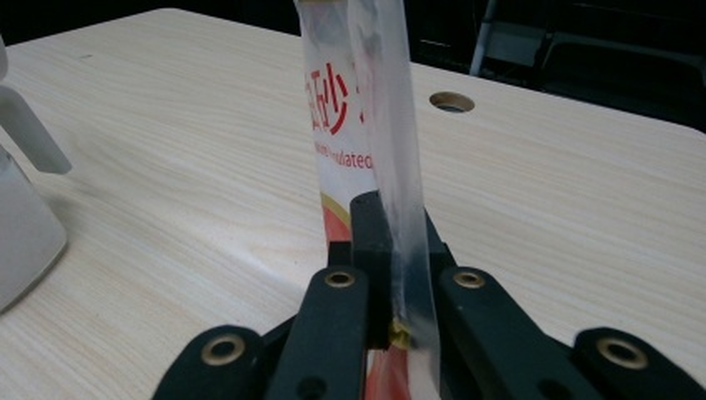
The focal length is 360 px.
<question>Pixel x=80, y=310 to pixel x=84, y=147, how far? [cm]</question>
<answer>17.4 centimeters</answer>
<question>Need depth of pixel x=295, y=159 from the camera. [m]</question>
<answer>0.304 meters</answer>
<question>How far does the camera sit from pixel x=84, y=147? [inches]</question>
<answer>12.1 inches</answer>
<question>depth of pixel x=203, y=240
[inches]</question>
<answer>9.2 inches</answer>
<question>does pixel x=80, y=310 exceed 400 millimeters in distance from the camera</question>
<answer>No</answer>
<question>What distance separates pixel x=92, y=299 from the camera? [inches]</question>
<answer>7.9 inches</answer>
